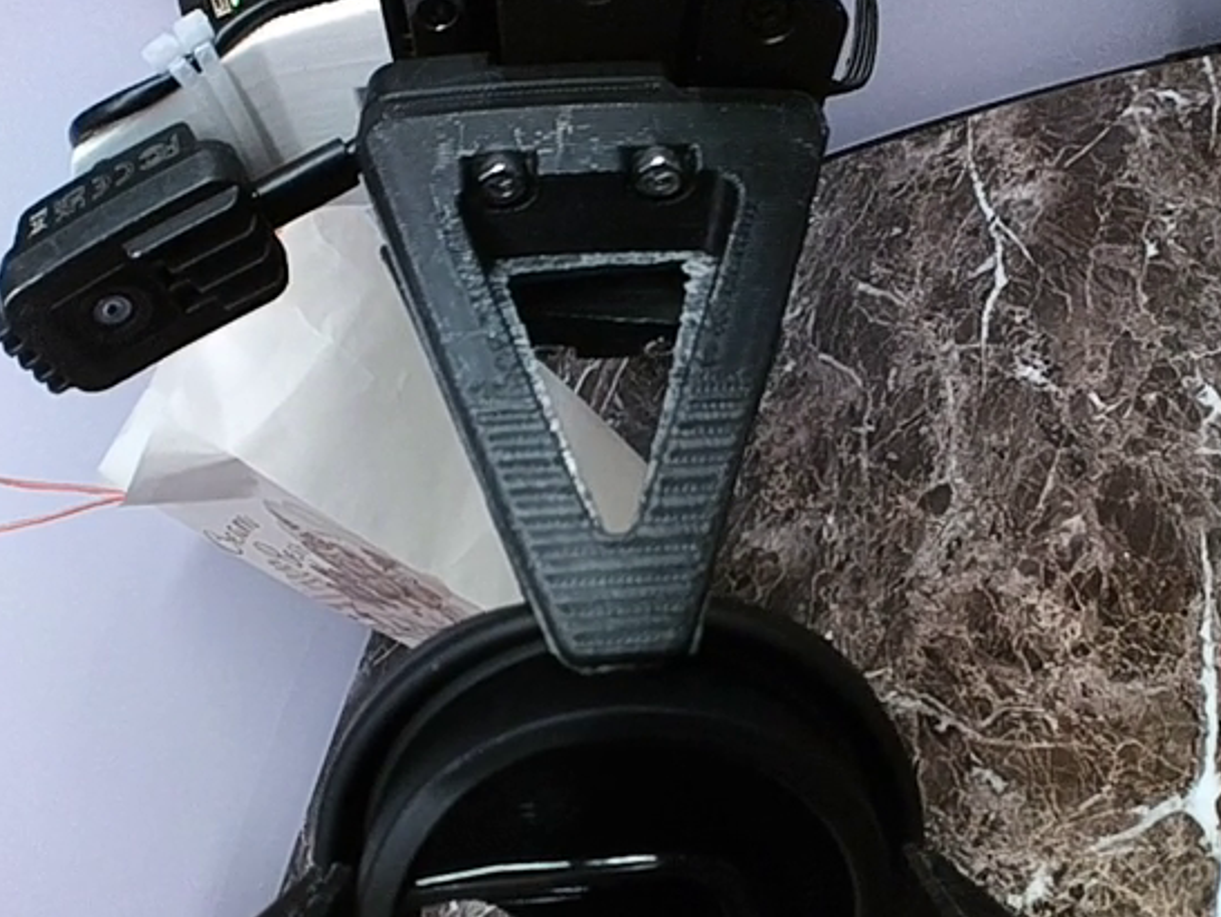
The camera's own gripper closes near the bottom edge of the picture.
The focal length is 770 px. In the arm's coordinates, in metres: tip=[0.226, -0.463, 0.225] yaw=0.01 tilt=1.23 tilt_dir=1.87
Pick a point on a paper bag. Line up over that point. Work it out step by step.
Paper bag: at (298, 439)
Where the gripper would land: (628, 906)
Error right in the picture ≈ -0.133 m
Error up in the picture ≈ 0.163 m
Picture right, in the arm's axes = (cos(yaw), sin(yaw)) = (cos(0.01), sin(0.01)) = (1.000, 0.010)
Picture up, in the arm's axes = (-sin(yaw), cos(yaw)) = (-0.010, 1.000)
Move = error right × picture right + error up × picture up = -0.133 × (1.000, 0.010) + 0.163 × (-0.010, 1.000) = (-0.135, 0.162) m
Goal = tip + move = (0.226, -0.463) + (-0.135, 0.162) = (0.091, -0.301) m
Distance to move = √((-0.135)² + 0.162²) = 0.211 m
Already lined up (within 0.02 m)? 0.211 ≥ 0.02, so no
